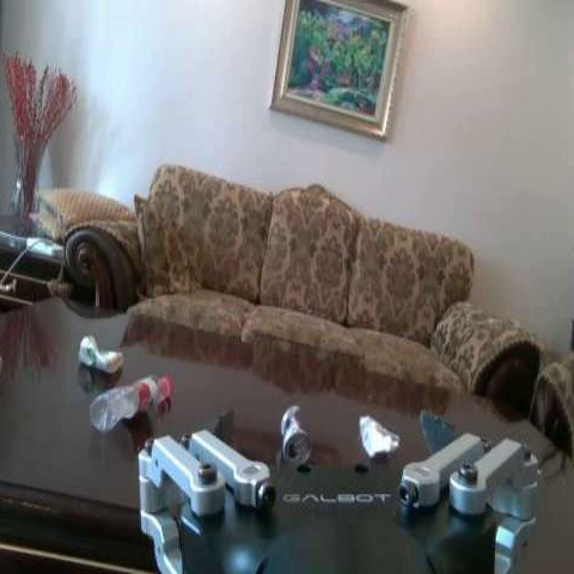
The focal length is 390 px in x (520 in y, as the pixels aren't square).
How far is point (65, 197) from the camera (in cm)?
221.4
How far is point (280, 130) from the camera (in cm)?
262.4
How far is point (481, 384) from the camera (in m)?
1.84
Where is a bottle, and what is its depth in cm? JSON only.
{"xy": [121, 403], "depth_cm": 73.9}
